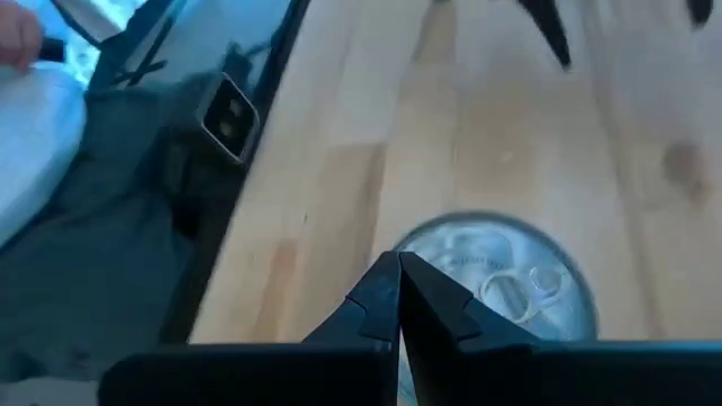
Need the camera-distance difference: the spot at (296, 108) minus the spot at (599, 170).
81 mm.
For this photo, is the spot at (379, 332) or the spot at (565, 234) closer to the camera?
The spot at (379, 332).
Range to the spot at (680, 84)?
210 mm.
Work out how far the spot at (336, 327) is from the spot at (599, 170).
190 mm.
i need the depth for the spot at (662, 273)
166 mm.
Estimate the true distance between the spot at (296, 108) and the spot at (680, 84).
244 mm.
Quick one: depth of the spot at (336, 327)?
63 mm.
